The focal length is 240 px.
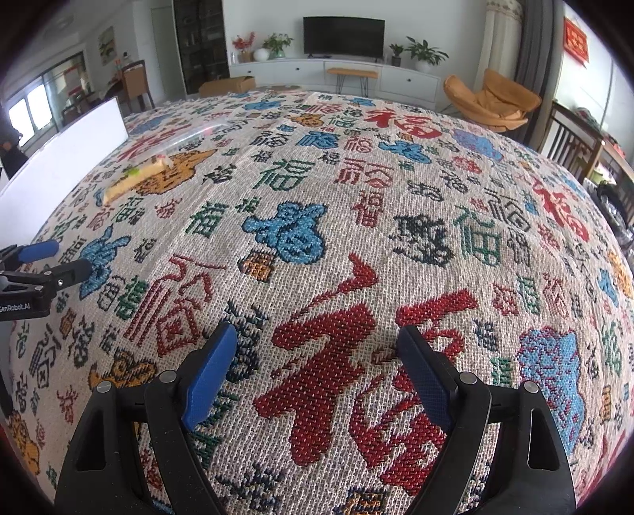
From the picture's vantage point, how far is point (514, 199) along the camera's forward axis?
197 millimetres

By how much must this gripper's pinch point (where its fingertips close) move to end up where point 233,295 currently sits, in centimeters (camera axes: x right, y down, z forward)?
(-4.6, -1.8, 0.4)

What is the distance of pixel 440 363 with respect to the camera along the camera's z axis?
75mm

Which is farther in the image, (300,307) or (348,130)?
(348,130)

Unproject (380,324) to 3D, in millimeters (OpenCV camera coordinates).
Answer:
(35, 33, 121)

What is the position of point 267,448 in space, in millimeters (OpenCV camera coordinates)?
(-20, 82, 84)

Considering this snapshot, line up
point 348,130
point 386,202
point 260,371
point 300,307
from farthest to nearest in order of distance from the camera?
point 348,130 > point 386,202 > point 300,307 > point 260,371

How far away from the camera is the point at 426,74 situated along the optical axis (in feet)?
5.544

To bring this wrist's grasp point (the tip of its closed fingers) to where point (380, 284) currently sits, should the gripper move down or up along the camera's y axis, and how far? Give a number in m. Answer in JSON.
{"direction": "up", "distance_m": 0.024}

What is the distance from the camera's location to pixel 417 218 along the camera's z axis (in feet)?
0.558

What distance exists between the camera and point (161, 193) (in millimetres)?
202

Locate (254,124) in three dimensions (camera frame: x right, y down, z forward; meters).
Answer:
(-0.082, -0.191, 0.296)

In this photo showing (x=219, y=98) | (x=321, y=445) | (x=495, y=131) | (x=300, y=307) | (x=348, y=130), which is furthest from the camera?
(x=495, y=131)

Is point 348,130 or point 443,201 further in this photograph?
point 348,130

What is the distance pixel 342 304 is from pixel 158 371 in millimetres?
109

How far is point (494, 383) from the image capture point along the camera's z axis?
9.5 cm

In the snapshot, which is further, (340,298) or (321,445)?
(340,298)

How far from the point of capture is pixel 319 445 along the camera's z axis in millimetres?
85

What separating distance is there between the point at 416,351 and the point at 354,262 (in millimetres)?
72

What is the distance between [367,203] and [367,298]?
0.080 m

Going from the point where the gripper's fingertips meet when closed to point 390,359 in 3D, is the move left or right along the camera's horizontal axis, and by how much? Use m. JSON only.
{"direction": "right", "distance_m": 0.037}

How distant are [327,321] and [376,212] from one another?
9.1cm

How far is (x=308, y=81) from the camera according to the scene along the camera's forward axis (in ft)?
6.880

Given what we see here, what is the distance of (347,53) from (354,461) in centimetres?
294.4

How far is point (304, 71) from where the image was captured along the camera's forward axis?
79.52 inches

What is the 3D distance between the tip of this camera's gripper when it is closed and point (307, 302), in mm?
15

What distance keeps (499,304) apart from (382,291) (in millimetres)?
84
